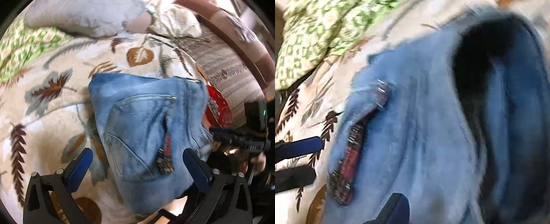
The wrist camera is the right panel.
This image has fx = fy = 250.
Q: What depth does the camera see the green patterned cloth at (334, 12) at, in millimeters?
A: 631 mm.
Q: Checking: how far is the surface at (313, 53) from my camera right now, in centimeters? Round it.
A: 72 cm.
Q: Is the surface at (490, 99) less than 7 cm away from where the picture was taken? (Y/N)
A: N.
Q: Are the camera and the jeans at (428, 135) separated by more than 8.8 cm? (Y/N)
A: Y.
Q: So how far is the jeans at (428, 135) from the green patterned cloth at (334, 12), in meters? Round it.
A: 0.60 m.
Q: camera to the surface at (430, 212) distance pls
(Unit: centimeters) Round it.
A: 14 cm.
